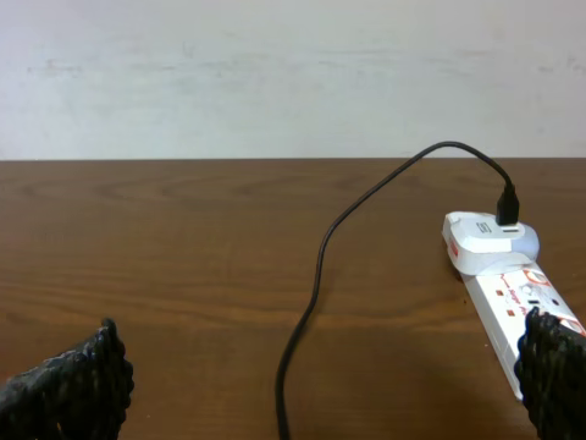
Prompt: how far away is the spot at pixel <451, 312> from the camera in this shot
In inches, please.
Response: 12.7

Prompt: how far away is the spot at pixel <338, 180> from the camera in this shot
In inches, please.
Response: 21.4

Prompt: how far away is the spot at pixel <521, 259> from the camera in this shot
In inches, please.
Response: 12.2

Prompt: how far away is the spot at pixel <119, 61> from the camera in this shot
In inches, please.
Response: 22.3

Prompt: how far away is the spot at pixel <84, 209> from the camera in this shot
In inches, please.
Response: 20.2

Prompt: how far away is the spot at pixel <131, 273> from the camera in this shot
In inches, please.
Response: 15.6

